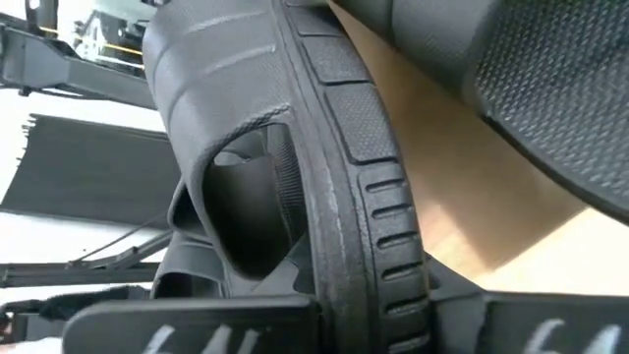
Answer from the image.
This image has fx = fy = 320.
| camera-to-spot at column 320, row 118 distance | 2.8 in |
| farther from viewpoint the spot at column 54, row 219 vs the spot at column 288, row 97 | the spot at column 54, row 219 |
| deeper object, the spot at column 298, row 17 vs the spot at column 14, row 112 | the spot at column 14, row 112 |
| the spot at column 86, row 115 camera distance | 114.0 in |
| the spot at column 63, row 271 range from camera | 21.3 in |
